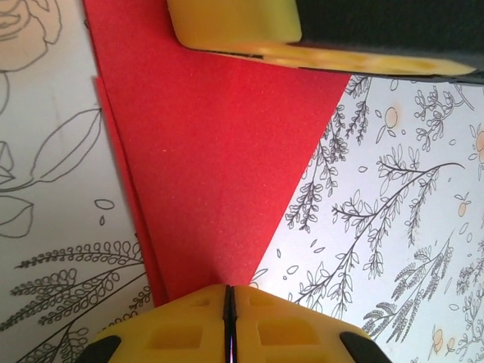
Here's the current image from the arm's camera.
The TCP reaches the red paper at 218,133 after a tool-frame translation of 0.1 inches to the left, 1.8 inches up and 0.7 inches forward.
